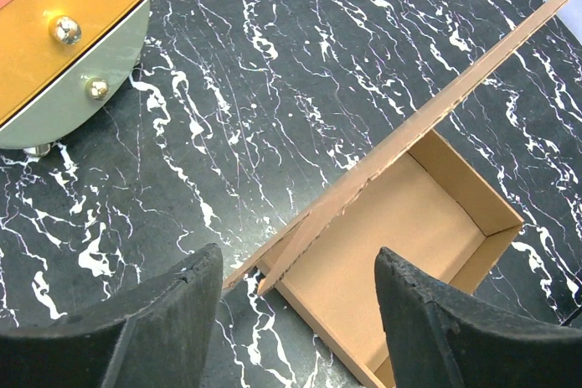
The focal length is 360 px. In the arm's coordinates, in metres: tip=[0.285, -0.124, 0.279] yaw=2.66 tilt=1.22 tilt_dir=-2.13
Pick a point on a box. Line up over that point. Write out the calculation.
Box: pixel (411, 203)
Going straight down, the gripper lands at: (247, 299)
Error right in the image: about 0.204 m
Error up in the image: about 0.125 m
Image right, in the arm's axes = (cos(yaw), sin(yaw)) = (cos(2.66), sin(2.66)) = (-0.886, 0.463)
Image up, in the arm's axes = (-sin(yaw), cos(yaw)) = (-0.463, -0.886)
Move = error right * image right + error up * image up = 0.204 * (-0.886, 0.463) + 0.125 * (-0.463, -0.886) = (-0.239, -0.016) m
Goal = tip + move = (0.285, -0.124) + (-0.239, -0.016) = (0.046, -0.140) m
Distance to move = sqrt((-0.239)^2 + (-0.016)^2) = 0.240 m
Lined up to begin with (within 0.02 m)? 0.240 >= 0.02, so no
